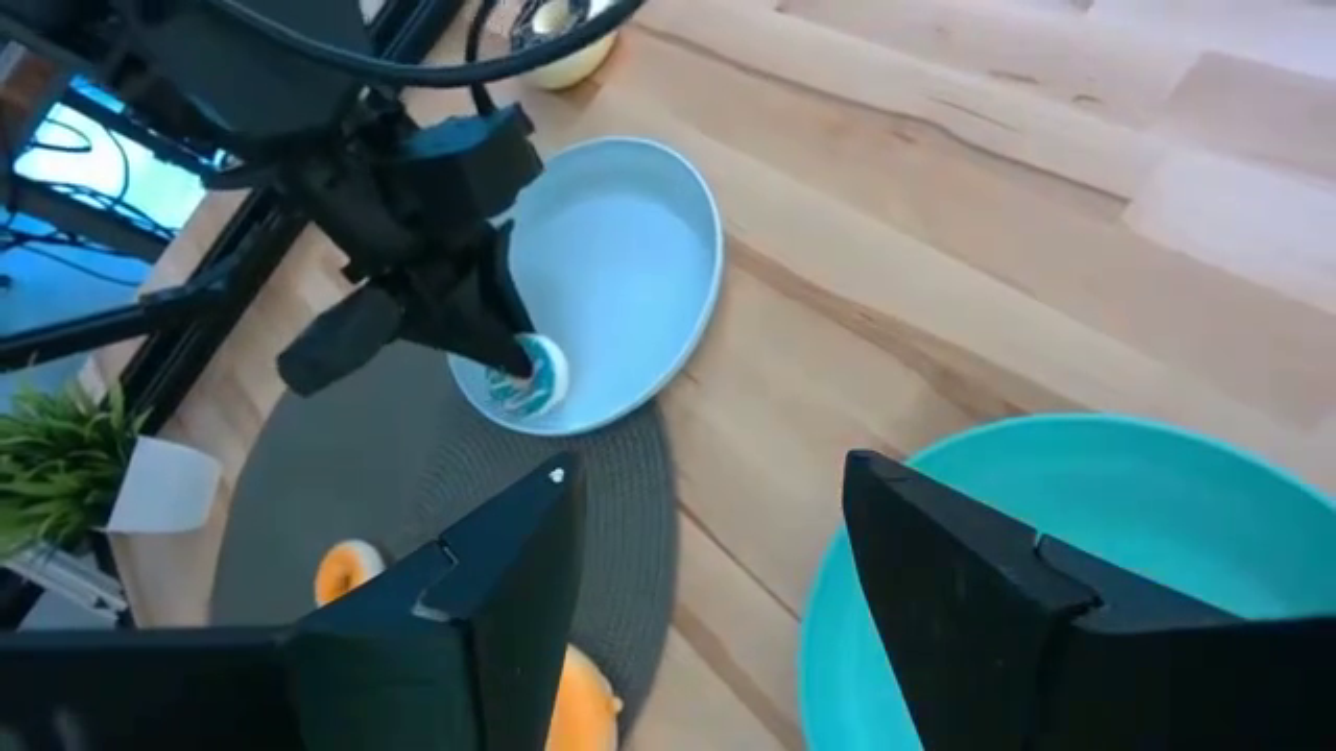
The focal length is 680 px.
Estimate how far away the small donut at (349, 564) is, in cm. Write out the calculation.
Real span ≈ 4.3 cm
Edge pixels: (316, 584), (375, 548)
Span in pixels = √((375 - 316)² + (584 - 548)²) = 69 px
Distance from the camera = focal length × real span / span in pixels = 680 × 4.3 / 69 = 42.4 cm
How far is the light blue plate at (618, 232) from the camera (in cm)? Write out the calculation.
Real span ≈ 18.0 cm
Edge pixels: (538, 435), (661, 147)
Span in pixels = √((661 - 538)² + (435 - 147)²) = 313 px
Distance from the camera = focal length × real span / span in pixels = 680 × 18.0 / 313 = 39.1 cm
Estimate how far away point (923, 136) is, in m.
0.341
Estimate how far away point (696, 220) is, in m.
0.381
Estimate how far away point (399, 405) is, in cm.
45.2
